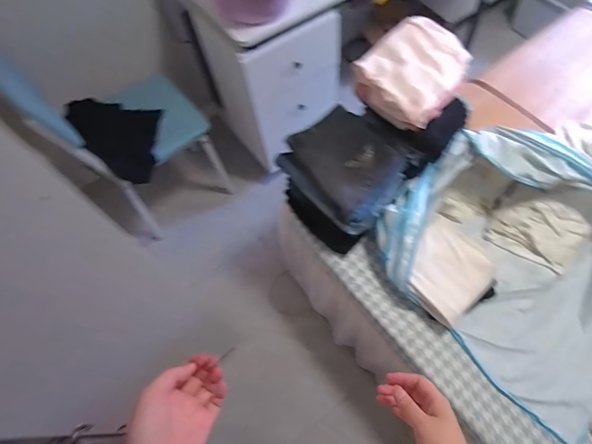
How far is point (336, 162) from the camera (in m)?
0.938
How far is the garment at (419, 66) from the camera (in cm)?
94.3
